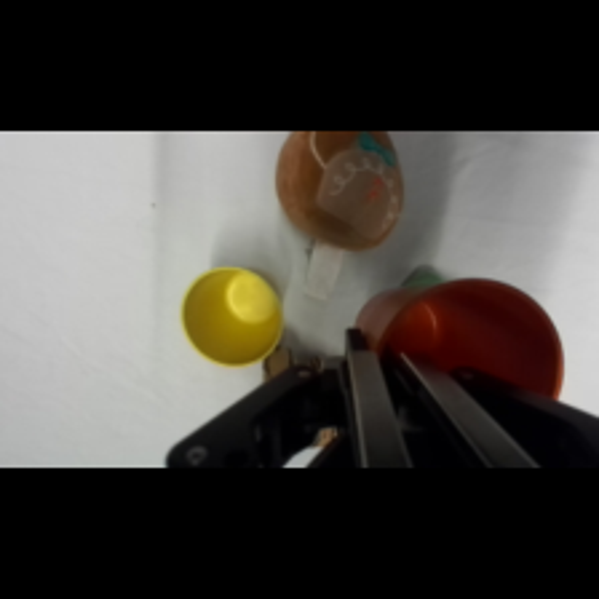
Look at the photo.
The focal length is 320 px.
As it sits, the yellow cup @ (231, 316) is 7.1 centimetres tall.
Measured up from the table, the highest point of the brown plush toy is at 8.2 centimetres.
